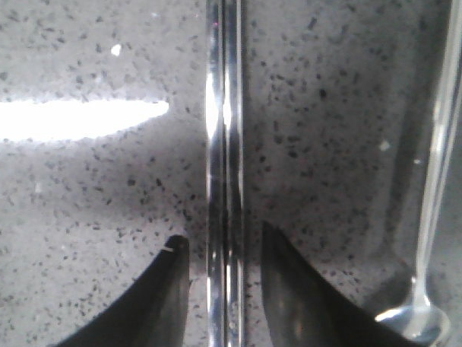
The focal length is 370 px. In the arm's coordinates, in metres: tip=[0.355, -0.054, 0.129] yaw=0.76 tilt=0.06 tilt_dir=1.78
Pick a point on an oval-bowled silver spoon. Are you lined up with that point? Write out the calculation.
Oval-bowled silver spoon: pixel (417, 319)
Spot straight below the gripper: (228, 239)
Offset right in the image: about 0.072 m
Offset up in the image: about -0.038 m
Image right, in the arm's axes = (cos(yaw), sin(yaw)) = (cos(0.76), sin(0.76)) = (0.725, 0.689)
Image up, in the arm's axes = (-sin(yaw), cos(yaw)) = (-0.689, 0.725)
Move = offset right * image right + offset up * image up = 0.072 * (0.725, 0.689) + (-0.038) * (-0.689, 0.725) = (0.078, 0.022) m
New position = tip + move = (0.355, -0.054) + (0.078, 0.022) = (0.433, -0.032) m
Distance to move = sqrt(0.078^2 + 0.022^2) = 0.081 m
Lined up (within 0.02 m)? 0.081 >= 0.02, so no
